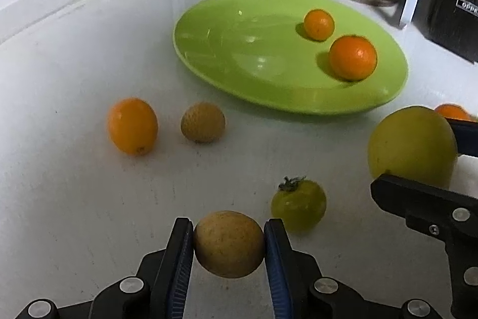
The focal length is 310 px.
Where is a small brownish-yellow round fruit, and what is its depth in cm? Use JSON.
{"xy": [230, 244], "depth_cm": 10.4}
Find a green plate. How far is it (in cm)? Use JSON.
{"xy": [241, 41], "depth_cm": 28.1}
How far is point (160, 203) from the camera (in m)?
0.174
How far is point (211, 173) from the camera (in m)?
0.189
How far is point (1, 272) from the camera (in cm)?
13.6
